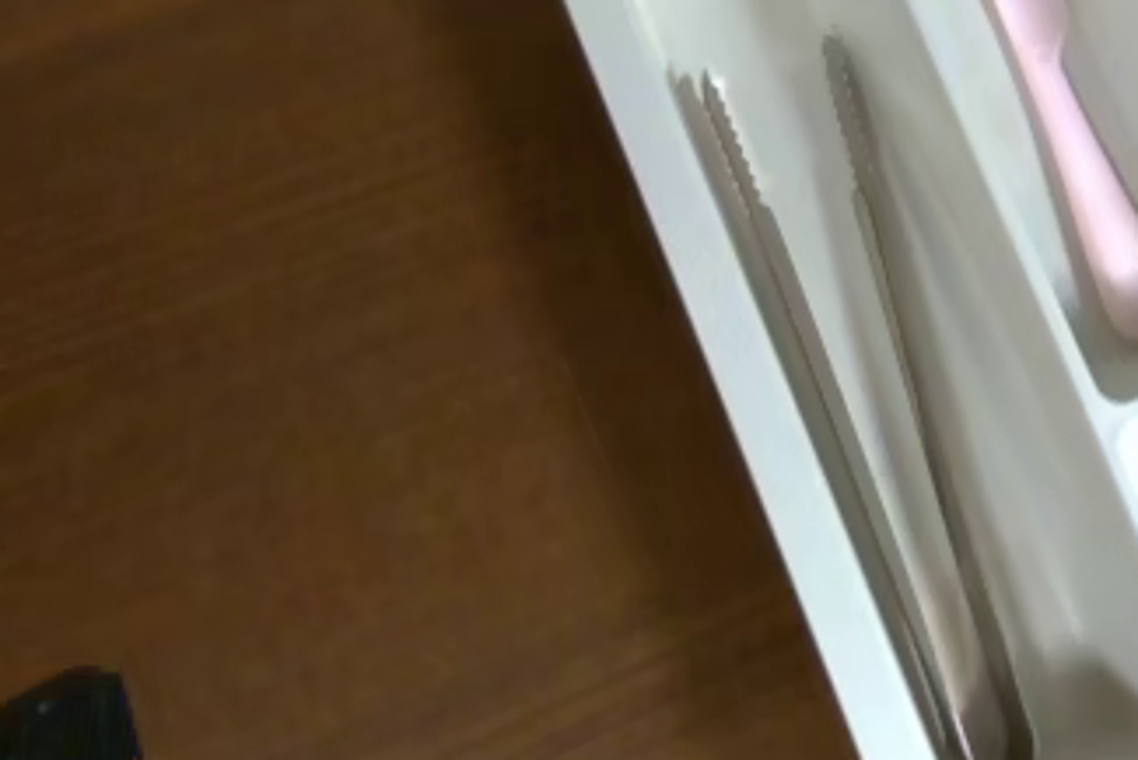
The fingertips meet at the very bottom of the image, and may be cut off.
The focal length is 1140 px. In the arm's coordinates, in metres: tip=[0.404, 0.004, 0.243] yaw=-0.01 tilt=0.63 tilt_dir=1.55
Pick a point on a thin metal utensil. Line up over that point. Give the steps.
Thin metal utensil: pixel (940, 635)
Going straight down, the gripper lands at: (667, 578)
Offset right in the image ≈ 0.083 m
Offset up in the image ≈ -0.016 m
Image right, in the arm's axes = (cos(yaw), sin(yaw)) = (cos(-0.01), sin(-0.01)) = (1.000, -0.010)
Image up, in the arm's axes = (-sin(yaw), cos(yaw)) = (0.010, 1.000)
Move = offset right × image right + offset up × image up = 0.083 × (1.000, -0.010) + (-0.016) × (0.010, 1.000) = (0.083, -0.017) m
New position = tip + move = (0.404, 0.004) + (0.083, -0.017) = (0.487, -0.013) m
Length of the move = √(0.083² + (-0.017)²) = 0.085 m
Lined up already (within 0.02 m)? 0.085 ≥ 0.02, so no
